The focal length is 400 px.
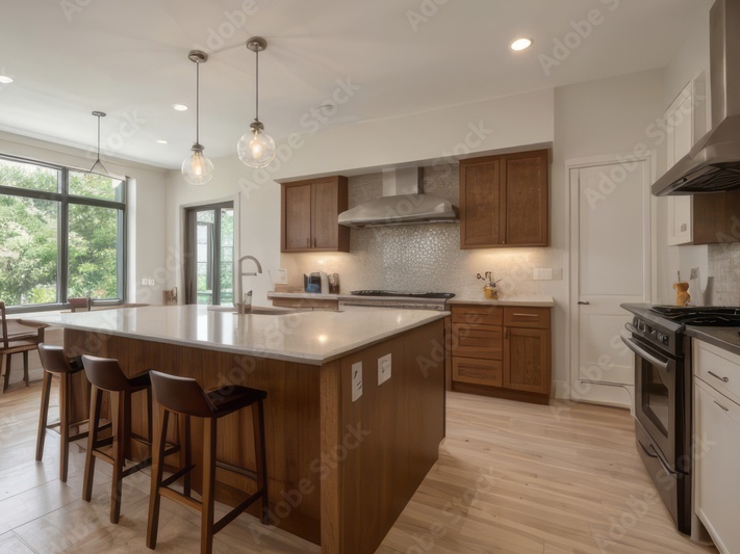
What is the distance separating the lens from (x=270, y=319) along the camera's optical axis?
235 centimetres

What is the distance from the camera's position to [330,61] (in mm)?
3203

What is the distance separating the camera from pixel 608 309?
366 centimetres

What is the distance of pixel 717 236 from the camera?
2.57m

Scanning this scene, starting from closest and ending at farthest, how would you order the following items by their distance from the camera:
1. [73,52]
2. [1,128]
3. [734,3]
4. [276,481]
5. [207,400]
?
[207,400]
[276,481]
[734,3]
[73,52]
[1,128]

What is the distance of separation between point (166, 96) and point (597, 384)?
16.0ft

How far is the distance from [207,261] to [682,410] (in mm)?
6065

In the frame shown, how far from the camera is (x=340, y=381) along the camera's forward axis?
1.44 metres

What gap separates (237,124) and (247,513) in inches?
157

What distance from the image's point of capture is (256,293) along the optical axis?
221 inches

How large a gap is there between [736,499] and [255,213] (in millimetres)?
5351

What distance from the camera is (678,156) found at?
9.42ft

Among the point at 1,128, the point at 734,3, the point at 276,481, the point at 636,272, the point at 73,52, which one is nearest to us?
the point at 276,481

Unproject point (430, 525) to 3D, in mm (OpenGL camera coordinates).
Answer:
(290, -1213, -1945)

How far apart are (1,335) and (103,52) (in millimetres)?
3219

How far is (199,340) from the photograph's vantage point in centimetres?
162

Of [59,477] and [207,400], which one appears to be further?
[59,477]

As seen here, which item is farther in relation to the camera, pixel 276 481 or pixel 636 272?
pixel 636 272

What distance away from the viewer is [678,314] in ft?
7.37

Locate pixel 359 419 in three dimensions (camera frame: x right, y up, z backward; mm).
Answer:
(-45, -576, -1604)

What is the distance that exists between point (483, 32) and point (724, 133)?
5.28 feet

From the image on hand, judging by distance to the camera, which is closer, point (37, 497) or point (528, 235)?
point (37, 497)

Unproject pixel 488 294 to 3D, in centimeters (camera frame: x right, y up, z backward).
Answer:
(119, -18, -406)
